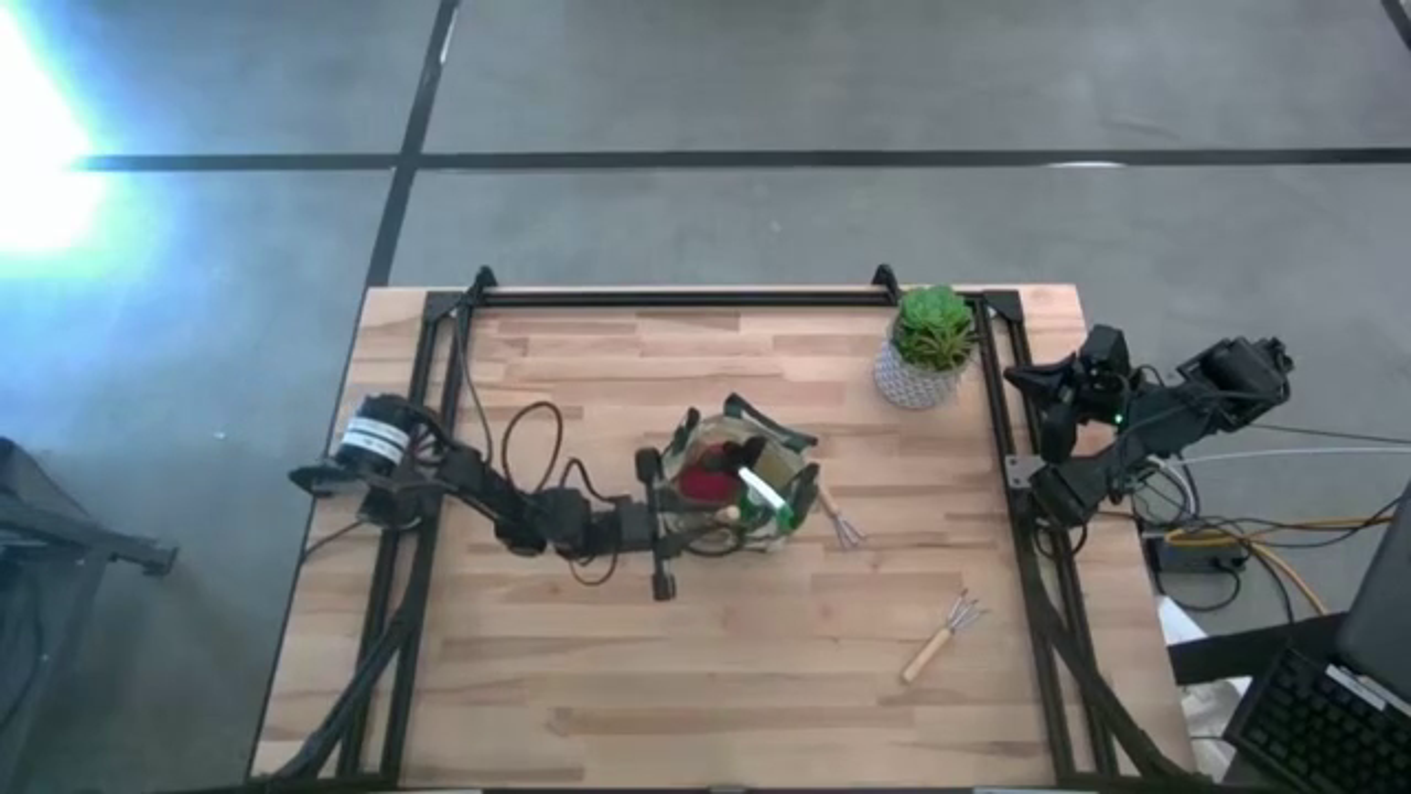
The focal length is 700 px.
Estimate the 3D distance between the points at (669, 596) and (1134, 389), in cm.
56.3
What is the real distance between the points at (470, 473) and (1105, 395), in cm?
67.7
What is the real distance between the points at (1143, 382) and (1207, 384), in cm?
6.4
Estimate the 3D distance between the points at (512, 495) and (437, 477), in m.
0.113
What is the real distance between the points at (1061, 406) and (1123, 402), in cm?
6.5
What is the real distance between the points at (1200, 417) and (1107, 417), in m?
0.116
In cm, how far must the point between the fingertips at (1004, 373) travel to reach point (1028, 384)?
3.7
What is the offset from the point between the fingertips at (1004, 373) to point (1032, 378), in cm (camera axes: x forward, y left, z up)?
-3.3, -2.0, -0.6
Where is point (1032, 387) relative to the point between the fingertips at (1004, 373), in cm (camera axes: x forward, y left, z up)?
-3.1, -2.0, -1.7
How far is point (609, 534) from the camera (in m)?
0.849
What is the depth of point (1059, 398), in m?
0.785
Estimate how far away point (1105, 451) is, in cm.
91.7
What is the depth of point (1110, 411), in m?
0.762
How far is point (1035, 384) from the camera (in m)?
0.813
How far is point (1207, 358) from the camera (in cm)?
71.9
